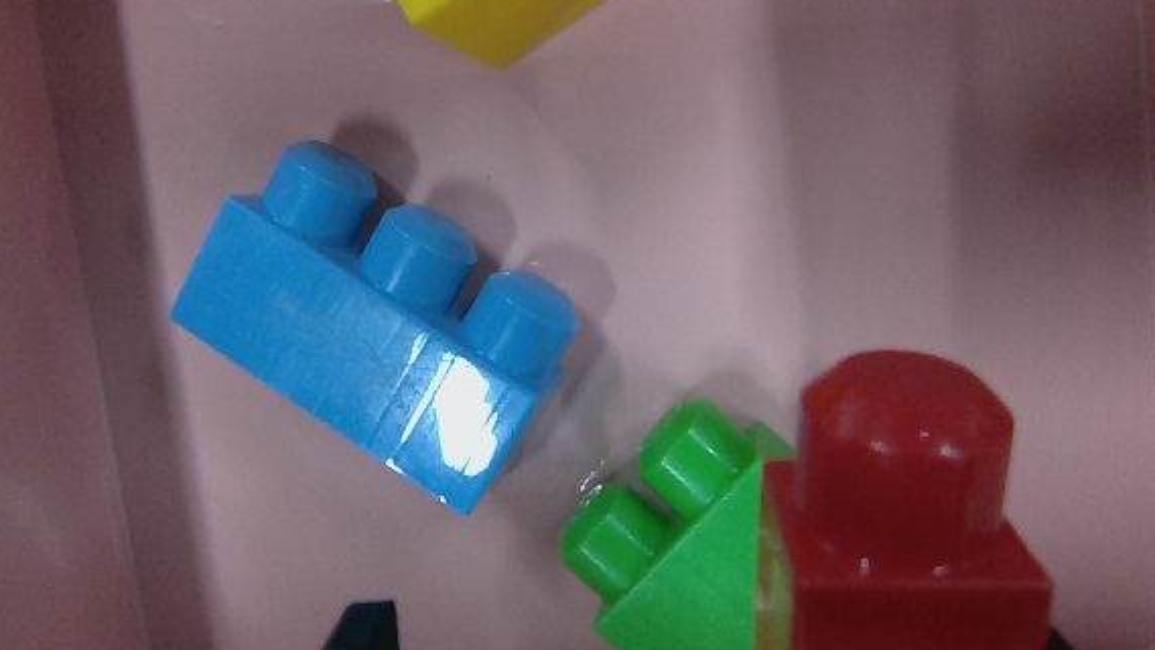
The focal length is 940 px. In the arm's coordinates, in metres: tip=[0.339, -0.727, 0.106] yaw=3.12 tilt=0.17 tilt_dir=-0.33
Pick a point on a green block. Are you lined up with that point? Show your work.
Green block: pixel (666, 565)
Spot straight below the gripper: (709, 496)
Offset right in the picture ≈ -0.012 m
Offset up in the picture ≈ -0.018 m
Picture right, in the arm's axes = (cos(yaw), sin(yaw)) = (cos(3.12), sin(3.12)) = (-1.000, 0.022)
Picture up, in the arm's axes = (-sin(yaw), cos(yaw)) = (-0.022, -1.000)
Move = offset right × picture right + offset up × picture up = -0.012 × (-1.000, 0.022) + (-0.018) × (-0.022, -1.000) = (0.012, 0.018) m
Target = tip + move = (0.339, -0.727) + (0.012, 0.018) = (0.351, -0.709) m
Length of the move = √(0.012² + 0.018²) = 0.022 m
Lined up (within 0.02 m)? 0.022 ≥ 0.02, so no
